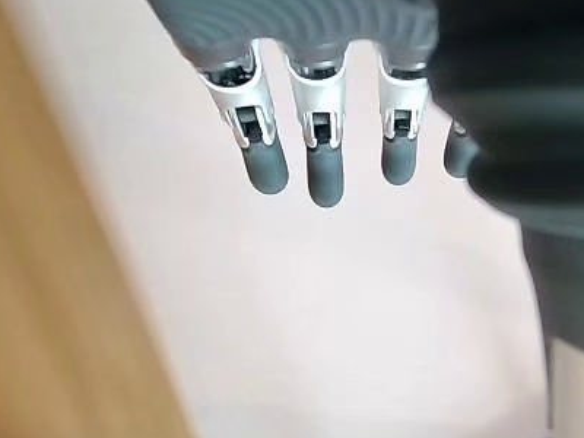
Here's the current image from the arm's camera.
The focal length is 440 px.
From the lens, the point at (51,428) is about 6 inches away.
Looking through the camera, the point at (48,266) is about 6 inches away.
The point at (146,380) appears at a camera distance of 7 inches.
